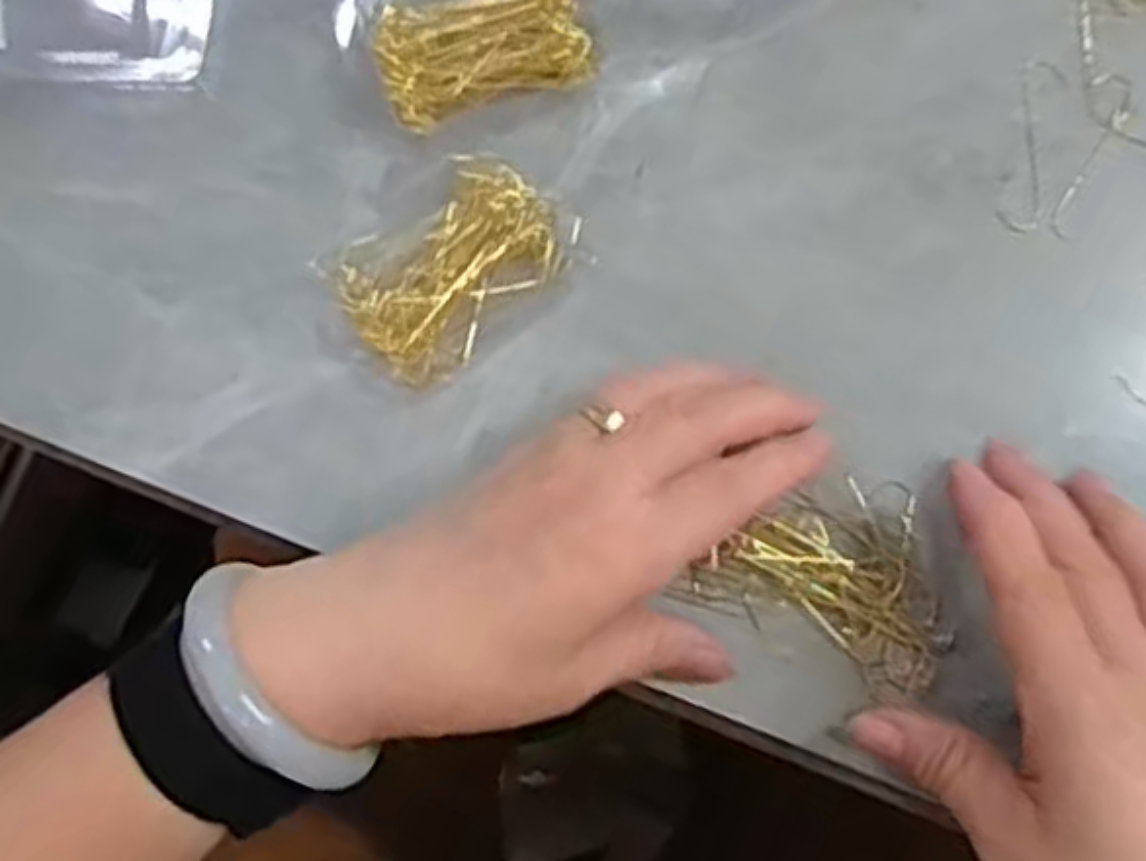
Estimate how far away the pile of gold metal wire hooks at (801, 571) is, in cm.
37.2
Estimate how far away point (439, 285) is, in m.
0.38
